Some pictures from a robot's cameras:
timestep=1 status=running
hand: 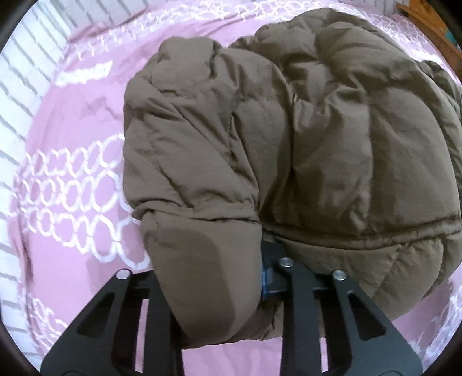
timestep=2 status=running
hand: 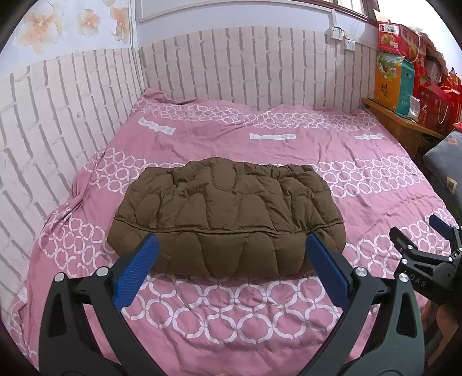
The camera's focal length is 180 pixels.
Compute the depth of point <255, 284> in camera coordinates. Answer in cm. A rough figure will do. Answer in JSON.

{"value_cm": 29}

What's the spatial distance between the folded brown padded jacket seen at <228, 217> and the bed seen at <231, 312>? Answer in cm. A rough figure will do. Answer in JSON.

{"value_cm": 17}

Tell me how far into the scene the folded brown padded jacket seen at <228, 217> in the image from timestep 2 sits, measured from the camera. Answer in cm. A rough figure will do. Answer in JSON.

{"value_cm": 29}

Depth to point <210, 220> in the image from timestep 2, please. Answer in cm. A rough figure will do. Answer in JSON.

{"value_cm": 29}

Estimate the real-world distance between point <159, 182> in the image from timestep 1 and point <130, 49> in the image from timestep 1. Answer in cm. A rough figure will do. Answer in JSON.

{"value_cm": 36}

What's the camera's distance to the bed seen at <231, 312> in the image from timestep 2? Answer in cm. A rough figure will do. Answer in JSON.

{"value_cm": 25}

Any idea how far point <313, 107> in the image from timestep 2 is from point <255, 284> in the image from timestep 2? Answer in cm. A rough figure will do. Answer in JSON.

{"value_cm": 112}

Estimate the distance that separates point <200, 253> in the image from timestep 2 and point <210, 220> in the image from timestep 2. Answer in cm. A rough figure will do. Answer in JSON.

{"value_cm": 6}

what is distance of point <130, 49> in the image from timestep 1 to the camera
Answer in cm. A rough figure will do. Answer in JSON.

{"value_cm": 23}

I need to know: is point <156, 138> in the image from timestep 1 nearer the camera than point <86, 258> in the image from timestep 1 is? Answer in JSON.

{"value": true}

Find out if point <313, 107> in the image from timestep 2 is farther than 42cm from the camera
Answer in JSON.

{"value": true}

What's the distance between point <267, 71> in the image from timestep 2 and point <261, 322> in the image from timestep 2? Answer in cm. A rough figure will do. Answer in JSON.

{"value_cm": 114}

